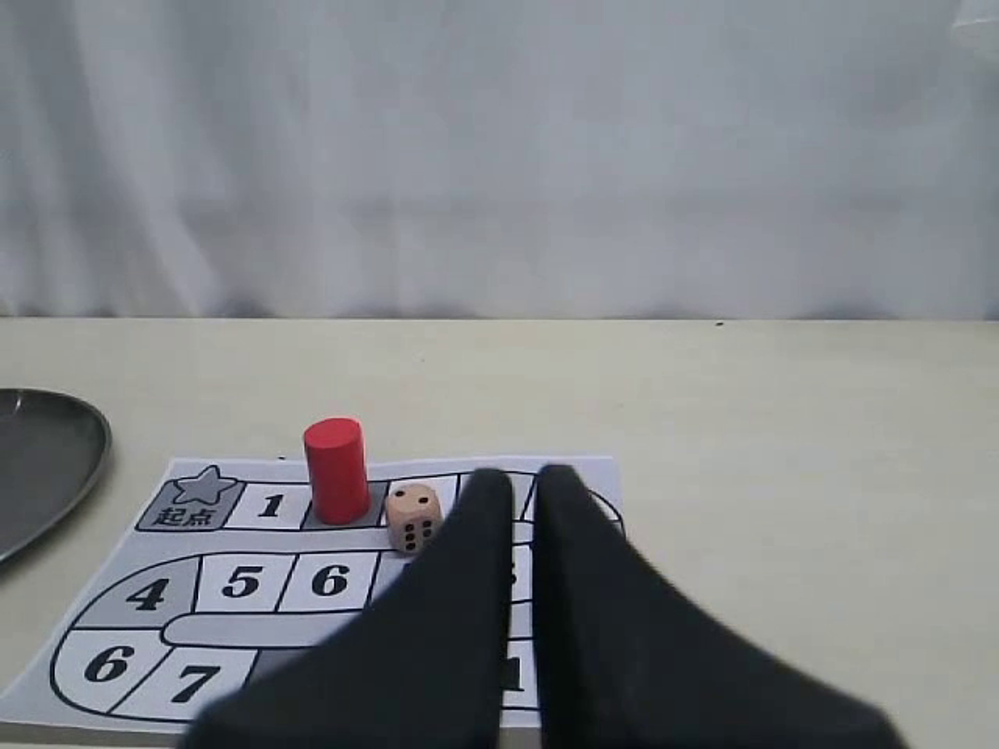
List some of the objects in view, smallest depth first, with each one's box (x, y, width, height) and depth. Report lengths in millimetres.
1. wooden dice: [386, 484, 56, 70]; 428 mm
2. white board game mat: [0, 456, 623, 287]; 429 mm
3. red cylinder: [303, 418, 67, 106]; 442 mm
4. dark gray plate: [0, 389, 111, 173]; 546 mm

